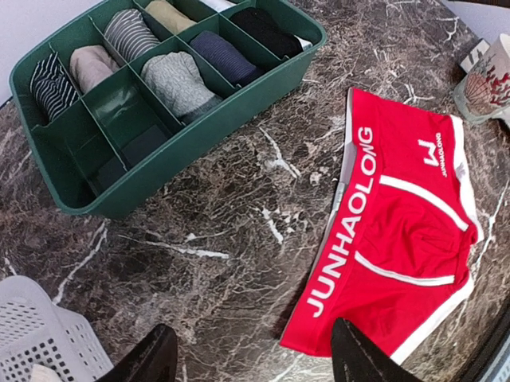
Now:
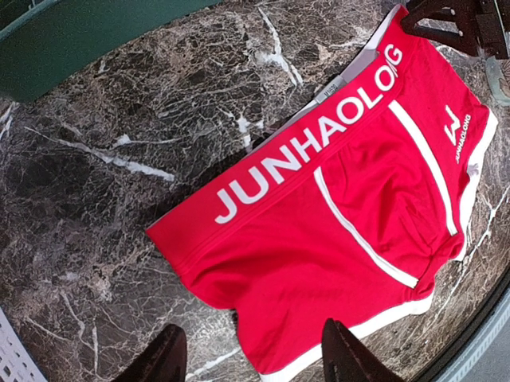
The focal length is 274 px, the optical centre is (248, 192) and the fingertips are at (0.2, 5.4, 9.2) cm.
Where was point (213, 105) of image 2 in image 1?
[244, 205]
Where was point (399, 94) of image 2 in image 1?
[382, 168]
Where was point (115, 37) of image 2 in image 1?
[172, 171]
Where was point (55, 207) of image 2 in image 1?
[150, 285]
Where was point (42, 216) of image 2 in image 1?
[140, 292]
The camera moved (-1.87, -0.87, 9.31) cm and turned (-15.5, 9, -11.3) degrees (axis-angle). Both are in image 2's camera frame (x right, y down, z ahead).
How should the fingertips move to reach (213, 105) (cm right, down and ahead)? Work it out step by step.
In image 1: (244, 205)
Lens distortion: too large to triangulate
Estimated depth ≈ 17.3 cm
Right of the camera ≈ -2.3 cm
Down from the camera ≈ -5.7 cm
From the fingertips = (right, down, depth) - fingertips = (-2.3, -5.7, 17.3) - (0.2, 5.4, 9.2) = (-2.5, -11.1, 8.1) cm
Is that point where the fingertips would close? no
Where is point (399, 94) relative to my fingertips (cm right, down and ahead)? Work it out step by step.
In image 1: (382, 168)
Lens distortion: too large to triangulate
Estimated depth ≈ 19.6 cm
Right of the camera ≈ 12.7 cm
Down from the camera ≈ -8.2 cm
From the fingertips = (right, down, depth) - fingertips = (12.7, -8.2, 19.6) - (0.2, 5.4, 9.2) = (12.5, -13.6, 10.4) cm
Is that point where the fingertips would close? no
